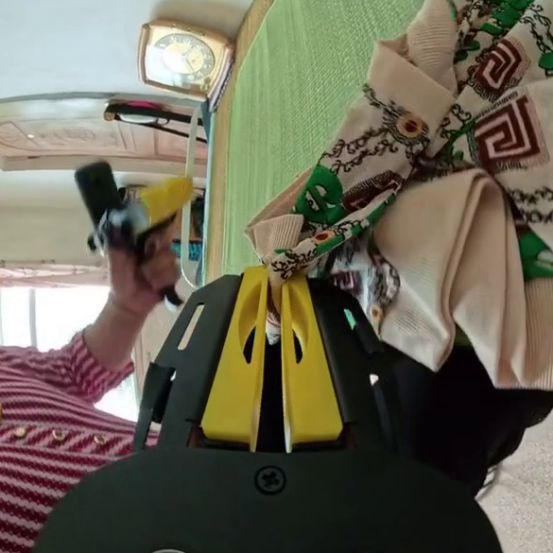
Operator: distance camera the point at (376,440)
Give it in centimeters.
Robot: about 5.7 cm
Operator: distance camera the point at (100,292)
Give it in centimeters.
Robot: about 276.6 cm
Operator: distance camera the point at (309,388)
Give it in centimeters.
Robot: about 7.0 cm
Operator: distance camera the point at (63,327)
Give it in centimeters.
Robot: about 260.2 cm
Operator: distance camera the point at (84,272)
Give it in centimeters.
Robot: about 269.1 cm
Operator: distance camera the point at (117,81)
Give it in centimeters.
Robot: about 99.2 cm
